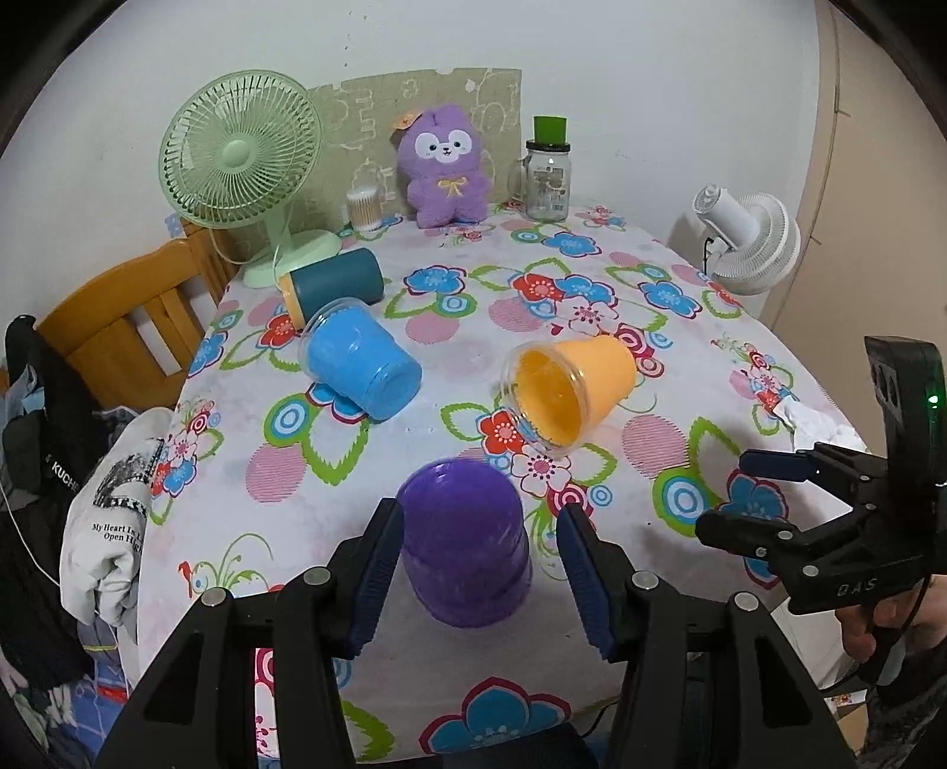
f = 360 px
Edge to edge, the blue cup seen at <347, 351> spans 6.1 cm.
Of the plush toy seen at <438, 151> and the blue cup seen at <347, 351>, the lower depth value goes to the blue cup.
